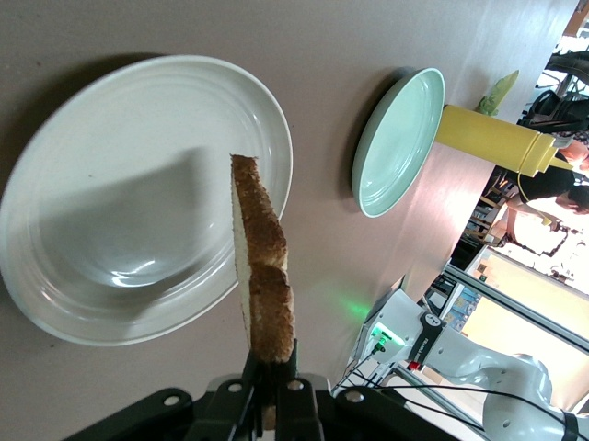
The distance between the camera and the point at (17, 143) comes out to 16.7 cm.
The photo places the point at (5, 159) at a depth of 16.6 cm.
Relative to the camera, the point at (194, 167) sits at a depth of 23.9 cm.
